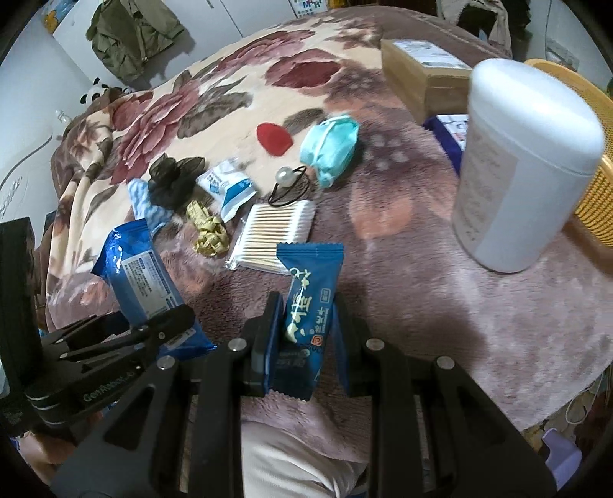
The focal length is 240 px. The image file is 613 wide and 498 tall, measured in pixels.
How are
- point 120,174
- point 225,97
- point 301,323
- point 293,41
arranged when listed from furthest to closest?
point 120,174, point 293,41, point 225,97, point 301,323

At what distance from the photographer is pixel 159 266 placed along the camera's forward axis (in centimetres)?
15.1

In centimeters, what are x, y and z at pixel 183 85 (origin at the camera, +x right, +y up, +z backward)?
(-50.3, 67.0, -73.5)

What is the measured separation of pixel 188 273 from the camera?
0.922 feet

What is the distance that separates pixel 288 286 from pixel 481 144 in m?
0.186

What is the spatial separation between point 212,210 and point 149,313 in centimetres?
18.3

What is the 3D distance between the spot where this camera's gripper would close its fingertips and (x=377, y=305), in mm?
72

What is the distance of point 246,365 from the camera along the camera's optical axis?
7.0 cm

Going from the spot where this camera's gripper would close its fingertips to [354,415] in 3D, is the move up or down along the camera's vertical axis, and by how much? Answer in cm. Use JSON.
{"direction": "down", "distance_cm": 9.3}

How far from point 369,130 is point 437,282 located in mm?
188

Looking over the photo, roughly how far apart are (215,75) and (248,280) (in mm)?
772

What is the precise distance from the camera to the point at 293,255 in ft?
0.385

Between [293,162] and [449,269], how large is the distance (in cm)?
21.3

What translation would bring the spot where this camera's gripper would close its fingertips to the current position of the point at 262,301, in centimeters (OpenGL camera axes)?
(-3.9, -1.7, -8.4)

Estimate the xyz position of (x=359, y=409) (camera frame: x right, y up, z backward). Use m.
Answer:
(0.043, -0.123, -0.142)

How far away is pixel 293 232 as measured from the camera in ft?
0.706

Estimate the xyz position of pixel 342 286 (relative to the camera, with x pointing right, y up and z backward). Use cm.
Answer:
(3.3, -3.5, -19.1)

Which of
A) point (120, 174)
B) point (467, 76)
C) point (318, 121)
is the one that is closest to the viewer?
point (467, 76)

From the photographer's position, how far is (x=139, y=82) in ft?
3.637

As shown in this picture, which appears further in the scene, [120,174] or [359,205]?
[120,174]

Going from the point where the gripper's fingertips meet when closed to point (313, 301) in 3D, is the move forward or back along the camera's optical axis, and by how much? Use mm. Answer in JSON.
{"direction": "back", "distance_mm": 26}

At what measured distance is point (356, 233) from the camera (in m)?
0.213

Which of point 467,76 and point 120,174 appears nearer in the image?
point 467,76

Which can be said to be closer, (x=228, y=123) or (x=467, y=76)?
(x=467, y=76)

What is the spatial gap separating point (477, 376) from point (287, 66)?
60.2 cm

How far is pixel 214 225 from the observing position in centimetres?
26.2

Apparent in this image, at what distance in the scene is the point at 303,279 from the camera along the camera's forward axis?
0.109 m
